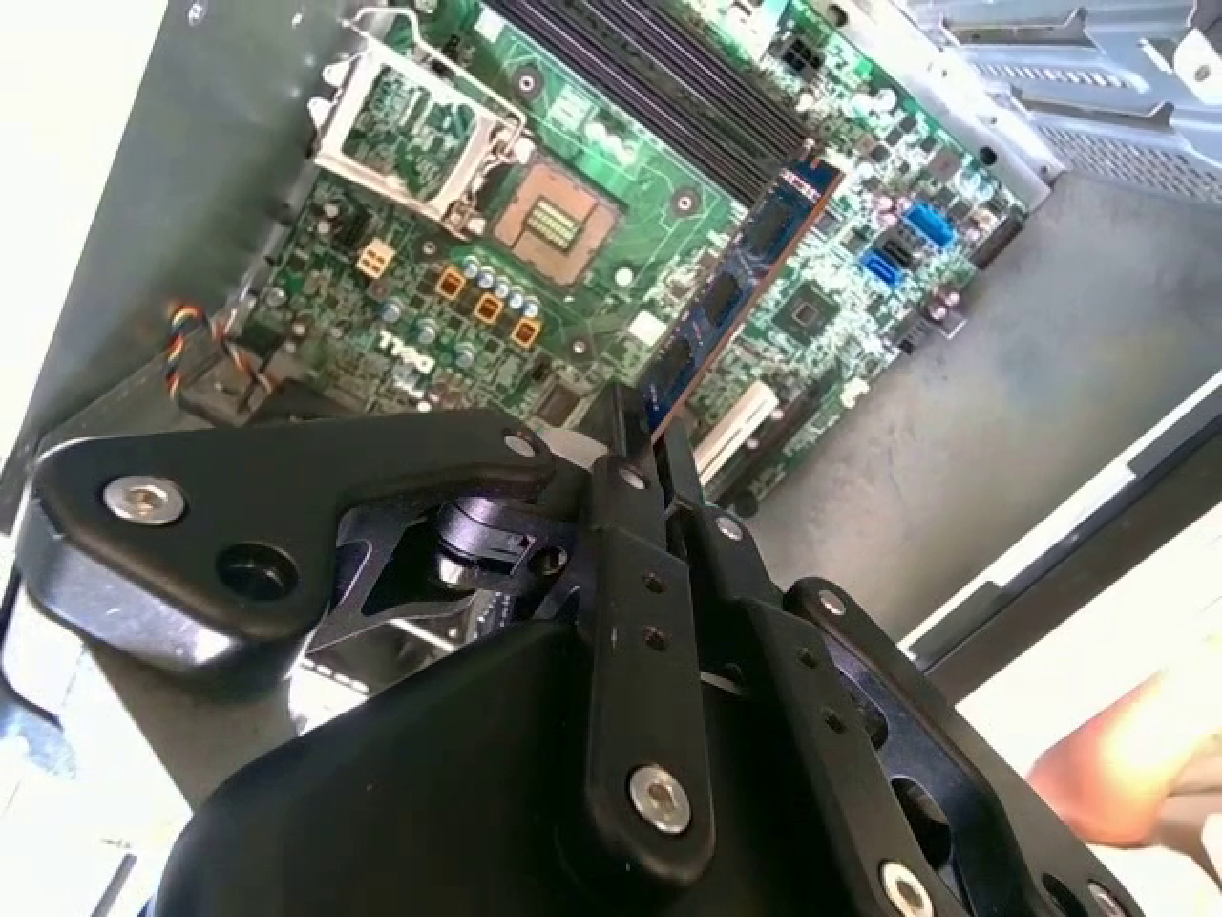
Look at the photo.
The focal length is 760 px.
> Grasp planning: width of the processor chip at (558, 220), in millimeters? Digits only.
39
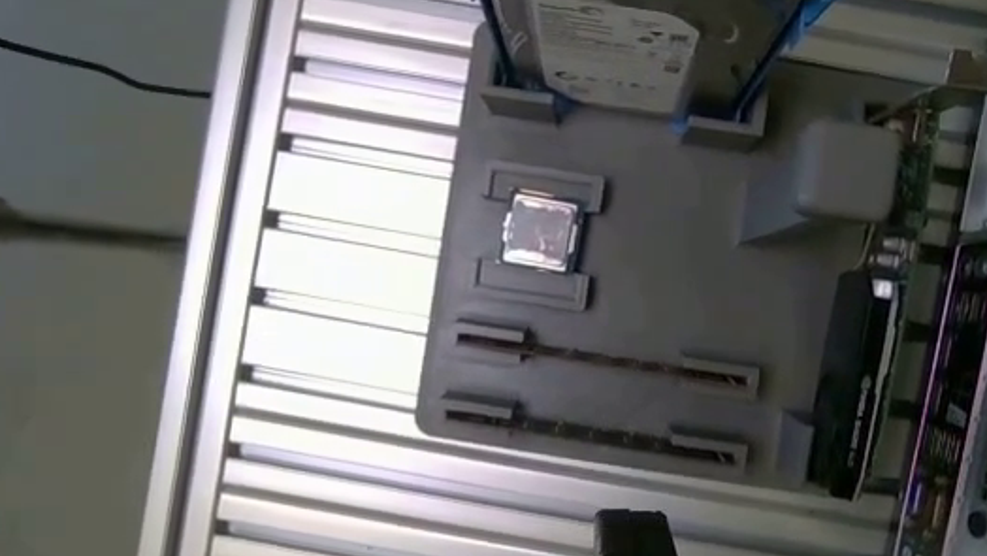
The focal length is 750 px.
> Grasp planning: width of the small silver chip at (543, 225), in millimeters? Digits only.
35
